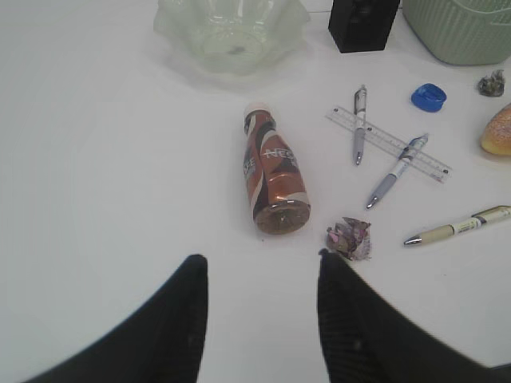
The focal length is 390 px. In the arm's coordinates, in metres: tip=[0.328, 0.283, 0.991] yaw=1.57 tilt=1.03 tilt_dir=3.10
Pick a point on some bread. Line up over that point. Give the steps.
Bread: pixel (496, 140)
Going straight down, the gripper lands: below the image
Error right in the image ~ 0.291 m
Error up in the image ~ 0.272 m
Image right, in the arm's axes = (cos(yaw), sin(yaw)) = (cos(1.57), sin(1.57)) = (0.001, 1.000)
Image up, in the arm's axes = (-sin(yaw), cos(yaw)) = (-1.000, 0.001)
Move = error right * image right + error up * image up = 0.291 * (0.001, 1.000) + 0.272 * (-1.000, 0.001) = (-0.272, 0.291) m
New position = tip + move = (0.328, 0.283) + (-0.272, 0.291) = (0.056, 0.574) m
Length of the move = sqrt((-0.272)**2 + 0.291**2) = 0.398 m
Already lined up (within 0.02 m)? 0.398 >= 0.02, so no
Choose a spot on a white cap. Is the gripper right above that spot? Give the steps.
White cap: pixel (252, 107)
Going straight down, the gripper lands: below the image
Error right in the image ~ 0.007 m
Error up in the image ~ 0.302 m
Image right, in the arm's axes = (cos(yaw), sin(yaw)) = (cos(1.57), sin(1.57)) = (0.001, 1.000)
Image up, in the arm's axes = (-sin(yaw), cos(yaw)) = (-1.000, 0.001)
Move = error right * image right + error up * image up = 0.007 * (0.001, 1.000) + 0.302 * (-1.000, 0.001) = (-0.302, 0.007) m
New position = tip + move = (0.328, 0.283) + (-0.302, 0.007) = (0.026, 0.290) m
Length of the move = sqrt((-0.302)**2 + 0.007**2) = 0.302 m
Lined up (within 0.02 m)? 0.302 >= 0.02, so no
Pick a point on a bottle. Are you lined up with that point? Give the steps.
Bottle: pixel (275, 187)
Going straight down, the gripper lands: below the image
Error right in the image ~ 0.029 m
Error up in the image ~ 0.169 m
Image right, in the arm's axes = (cos(yaw), sin(yaw)) = (cos(1.57), sin(1.57)) = (0.001, 1.000)
Image up, in the arm's axes = (-sin(yaw), cos(yaw)) = (-1.000, 0.001)
Move = error right * image right + error up * image up = 0.029 * (0.001, 1.000) + 0.169 * (-1.000, 0.001) = (-0.169, 0.029) m
New position = tip + move = (0.328, 0.283) + (-0.169, 0.029) = (0.159, 0.312) m
Length of the move = sqrt((-0.169)**2 + 0.029**2) = 0.171 m
Lined up (within 0.02 m)? 0.171 >= 0.02, so no
